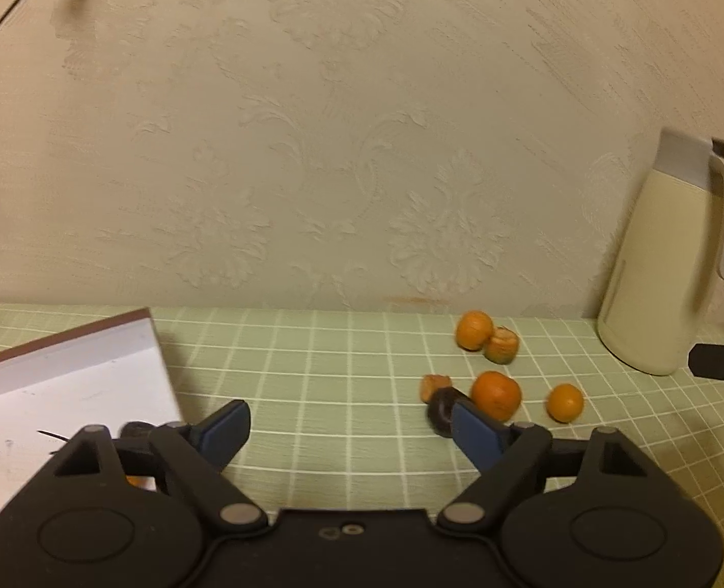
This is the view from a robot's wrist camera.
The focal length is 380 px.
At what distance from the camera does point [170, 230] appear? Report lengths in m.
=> 0.387m.
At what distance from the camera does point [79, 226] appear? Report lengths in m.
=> 0.372m.
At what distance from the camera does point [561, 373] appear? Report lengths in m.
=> 0.335m.
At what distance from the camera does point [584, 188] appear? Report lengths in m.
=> 0.377m.
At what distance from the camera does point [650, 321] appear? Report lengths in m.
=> 0.314m.
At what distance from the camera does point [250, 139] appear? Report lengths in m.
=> 0.349m.
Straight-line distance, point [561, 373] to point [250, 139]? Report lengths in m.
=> 0.389m.
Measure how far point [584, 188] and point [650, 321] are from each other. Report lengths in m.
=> 0.169m.
